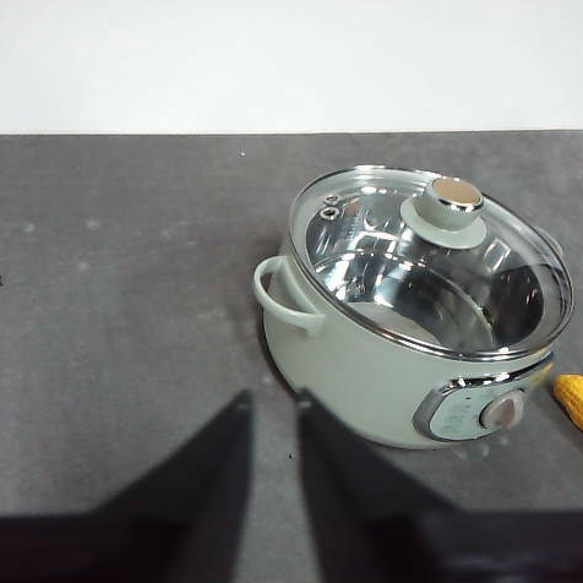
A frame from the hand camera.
<question>Could you tell me how far to the left or right the pot at column 352, row 369 is from the fingers? Answer in a sentence.</question>
<answer>The off-center distance of the pot at column 352, row 369 from the gripper centerline is 5.7 centimetres to the right.</answer>
<question>What is the projected distance from the fingertips to the pot at column 352, row 369 along the approach direction? Answer in a sentence.</question>
<answer>Along where the gripper points, the separation between its tips and the pot at column 352, row 369 is 25.2 centimetres.</answer>
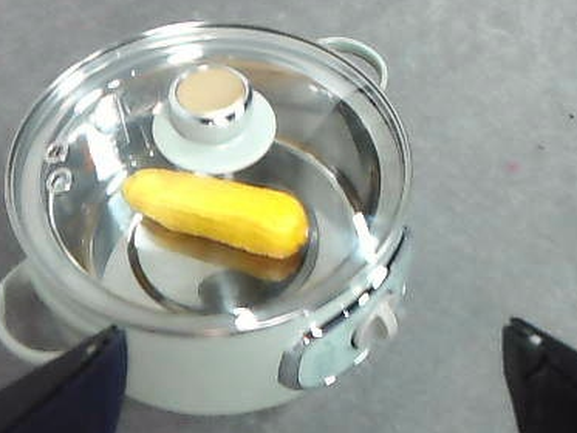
<question>Could you tell me how far to the left or right the lid at column 214, row 98 is from the fingers? Answer in a sentence.</question>
<answer>The off-center distance of the lid at column 214, row 98 from the gripper centerline is 5.5 centimetres to the left.</answer>
<question>What is the projected distance from the fingertips to the pot at column 212, row 359 along the approach direction? Answer in a sentence.</question>
<answer>Along where the gripper points, the separation between its tips and the pot at column 212, row 359 is 21.1 centimetres.</answer>
